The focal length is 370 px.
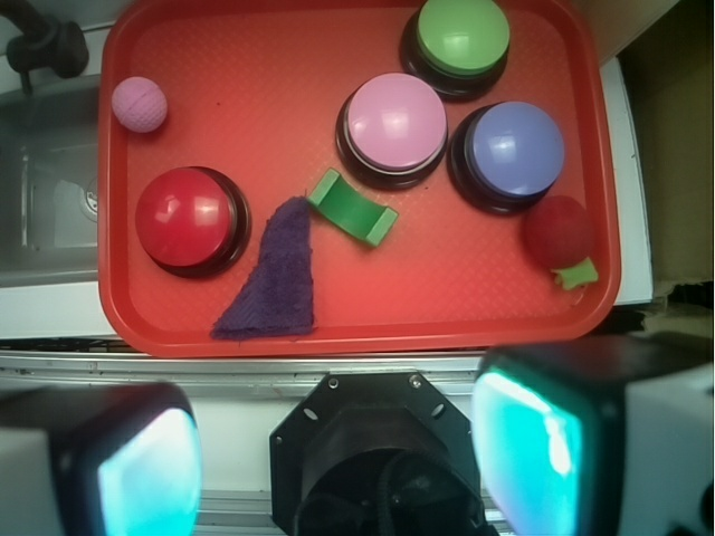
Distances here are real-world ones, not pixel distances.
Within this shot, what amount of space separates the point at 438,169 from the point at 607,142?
0.467 ft

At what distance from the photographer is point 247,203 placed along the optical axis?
28.4 cm

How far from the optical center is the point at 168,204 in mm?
252

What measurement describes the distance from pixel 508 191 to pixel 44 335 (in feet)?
1.242

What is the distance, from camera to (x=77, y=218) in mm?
289

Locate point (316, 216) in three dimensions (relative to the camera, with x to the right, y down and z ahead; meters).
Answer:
(-0.018, -0.045, 0.288)

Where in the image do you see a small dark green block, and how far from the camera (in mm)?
(352, 208), 279 mm

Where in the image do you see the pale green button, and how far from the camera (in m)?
[460,39], 0.266 m

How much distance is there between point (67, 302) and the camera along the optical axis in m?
0.285

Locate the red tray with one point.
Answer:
(258, 66)

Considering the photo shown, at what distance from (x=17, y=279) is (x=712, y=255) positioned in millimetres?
569

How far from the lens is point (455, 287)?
11.37 inches

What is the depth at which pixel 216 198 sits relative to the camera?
0.849 feet

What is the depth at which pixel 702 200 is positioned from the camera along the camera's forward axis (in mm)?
268

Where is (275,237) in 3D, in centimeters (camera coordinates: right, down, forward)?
(-4.8, -2.7, 27.8)

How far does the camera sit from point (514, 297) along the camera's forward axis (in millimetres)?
290

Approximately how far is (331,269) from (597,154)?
23.6cm
